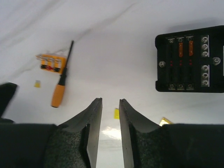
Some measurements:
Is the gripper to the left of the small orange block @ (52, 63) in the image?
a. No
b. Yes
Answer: a
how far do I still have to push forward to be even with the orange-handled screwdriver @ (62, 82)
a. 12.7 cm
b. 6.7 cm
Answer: a
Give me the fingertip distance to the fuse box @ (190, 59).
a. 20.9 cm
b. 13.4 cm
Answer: b
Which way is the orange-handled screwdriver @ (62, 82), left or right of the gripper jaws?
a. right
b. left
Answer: b
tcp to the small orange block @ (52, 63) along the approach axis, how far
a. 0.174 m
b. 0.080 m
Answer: a
